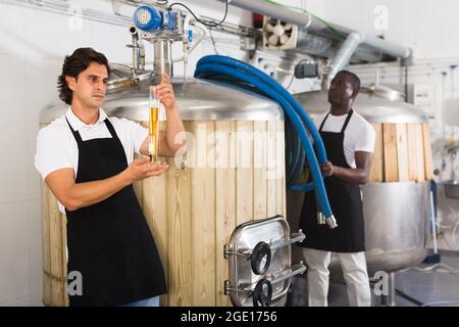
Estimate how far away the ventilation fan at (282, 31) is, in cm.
318.6
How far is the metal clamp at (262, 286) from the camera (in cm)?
171.6
